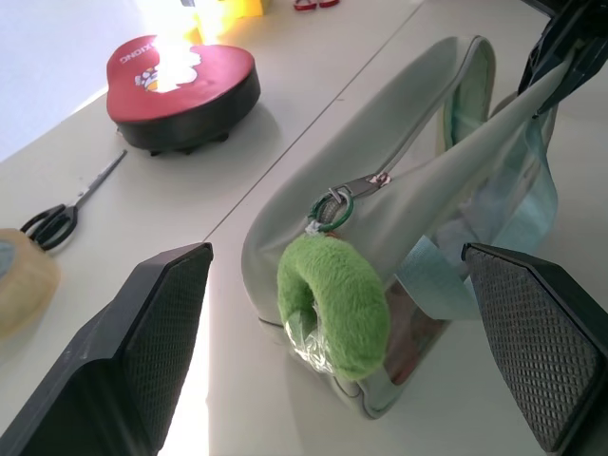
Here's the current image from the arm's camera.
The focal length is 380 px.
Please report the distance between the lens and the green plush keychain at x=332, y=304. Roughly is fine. 11 cm
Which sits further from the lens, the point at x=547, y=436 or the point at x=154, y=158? the point at x=154, y=158
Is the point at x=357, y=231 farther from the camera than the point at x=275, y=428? no
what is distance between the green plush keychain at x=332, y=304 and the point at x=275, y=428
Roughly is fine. 18 cm
